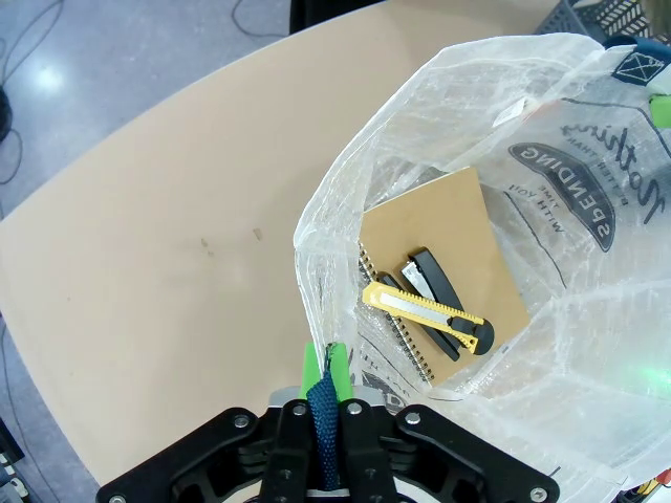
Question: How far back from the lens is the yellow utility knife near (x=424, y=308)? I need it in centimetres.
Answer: 26.5

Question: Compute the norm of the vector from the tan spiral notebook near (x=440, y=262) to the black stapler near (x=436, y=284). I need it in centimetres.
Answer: 2.3

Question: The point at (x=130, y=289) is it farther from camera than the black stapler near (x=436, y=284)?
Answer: yes

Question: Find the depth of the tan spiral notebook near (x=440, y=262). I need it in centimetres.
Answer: 29.1

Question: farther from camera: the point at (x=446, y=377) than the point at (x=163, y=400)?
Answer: no

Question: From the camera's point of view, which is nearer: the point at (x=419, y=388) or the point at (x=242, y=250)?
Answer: point at (x=419, y=388)

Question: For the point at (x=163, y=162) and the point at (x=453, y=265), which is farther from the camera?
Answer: point at (x=163, y=162)

